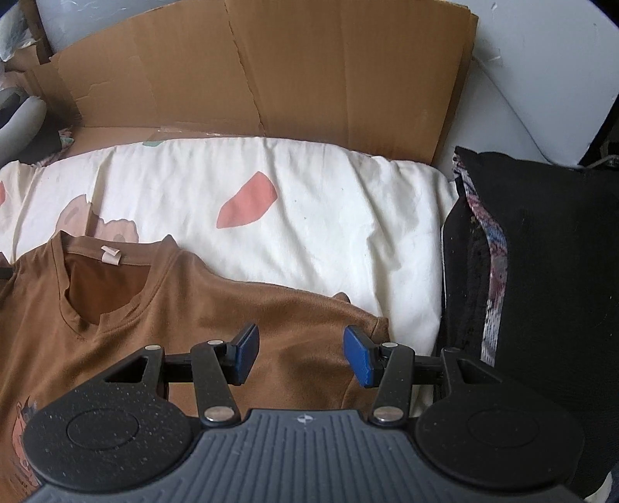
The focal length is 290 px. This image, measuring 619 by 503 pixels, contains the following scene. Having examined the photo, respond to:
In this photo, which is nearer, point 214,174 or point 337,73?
point 337,73

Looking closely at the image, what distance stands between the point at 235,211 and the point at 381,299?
0.539 feet

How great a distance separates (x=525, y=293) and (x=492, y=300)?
0.02 meters

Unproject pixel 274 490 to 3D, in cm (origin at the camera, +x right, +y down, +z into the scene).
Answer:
(-0.6, 3.8, 3.7)

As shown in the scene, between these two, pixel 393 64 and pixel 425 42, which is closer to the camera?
pixel 425 42

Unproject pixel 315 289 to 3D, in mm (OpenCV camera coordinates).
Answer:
(3, 21, 239)

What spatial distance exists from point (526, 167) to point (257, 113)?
30.9 cm

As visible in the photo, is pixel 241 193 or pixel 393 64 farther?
pixel 241 193

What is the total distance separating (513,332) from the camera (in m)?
0.12

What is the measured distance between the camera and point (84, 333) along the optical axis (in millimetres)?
210

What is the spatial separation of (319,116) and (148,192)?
8.68 inches

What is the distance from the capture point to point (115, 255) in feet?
0.81

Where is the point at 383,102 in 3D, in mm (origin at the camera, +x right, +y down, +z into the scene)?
(73, -163, 254)

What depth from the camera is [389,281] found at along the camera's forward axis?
0.774 ft

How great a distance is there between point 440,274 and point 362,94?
7.50 inches

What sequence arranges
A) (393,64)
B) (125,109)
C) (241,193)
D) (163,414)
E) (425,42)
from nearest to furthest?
(163,414) → (425,42) → (393,64) → (241,193) → (125,109)

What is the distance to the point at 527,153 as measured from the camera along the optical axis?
0.809 ft

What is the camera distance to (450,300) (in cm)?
20.9

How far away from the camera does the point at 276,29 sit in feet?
0.69

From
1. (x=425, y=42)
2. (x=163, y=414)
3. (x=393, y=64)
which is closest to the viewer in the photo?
(x=163, y=414)

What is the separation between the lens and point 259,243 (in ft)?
0.86

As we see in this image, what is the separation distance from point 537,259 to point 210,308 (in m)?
0.23

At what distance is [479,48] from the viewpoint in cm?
17.9
